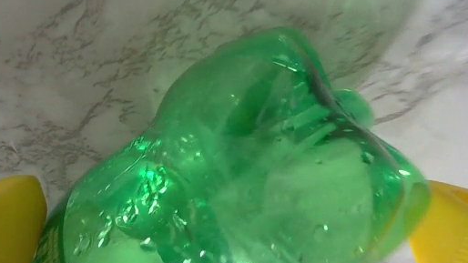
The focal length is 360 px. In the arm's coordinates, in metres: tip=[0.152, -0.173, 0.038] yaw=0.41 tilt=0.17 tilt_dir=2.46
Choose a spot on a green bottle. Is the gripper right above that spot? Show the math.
Green bottle: at (164, 223)
Where the gripper would land: (222, 196)
Error right in the image: about -0.012 m
Error up in the image: about 0.006 m, ignoring height (the point only appears below the landing spot because of the viewpoint)
Image right, in the arm's axes = (cos(yaw), sin(yaw)) = (cos(0.41), sin(0.41)) = (0.917, 0.399)
Image up, in the arm's axes = (-sin(yaw), cos(yaw)) = (-0.399, 0.917)
Move = error right * image right + error up * image up = -0.012 * (0.917, 0.399) + 0.006 * (-0.399, 0.917) = (-0.013, 0.001) m
Goal = tip + move = (0.152, -0.173) + (-0.013, 0.001) = (0.139, -0.172) m
Length of the move = sqrt((-0.013)^2 + 0.001^2) = 0.013 m
Lined up (within 0.02 m)? 0.013 < 0.02, so yes
